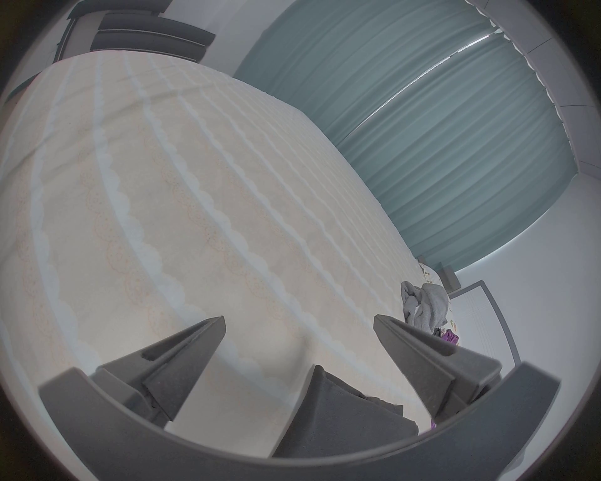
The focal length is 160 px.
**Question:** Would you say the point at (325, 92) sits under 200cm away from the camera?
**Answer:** yes

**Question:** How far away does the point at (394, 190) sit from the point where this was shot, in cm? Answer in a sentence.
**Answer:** From the viewpoint of this photo, the point at (394, 190) is 123.2cm away.

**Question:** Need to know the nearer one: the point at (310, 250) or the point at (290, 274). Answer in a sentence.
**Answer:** In this photo, of the point at (310, 250) and the point at (290, 274), the one closer to the camera is the point at (290, 274).

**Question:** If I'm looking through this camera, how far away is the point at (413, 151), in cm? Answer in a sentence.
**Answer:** The point at (413, 151) is at a depth of 102.8cm.

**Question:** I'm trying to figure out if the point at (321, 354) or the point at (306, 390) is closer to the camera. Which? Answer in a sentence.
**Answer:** Comparing the point at (321, 354) with the point at (306, 390), the nearer to the camera is the point at (306, 390).

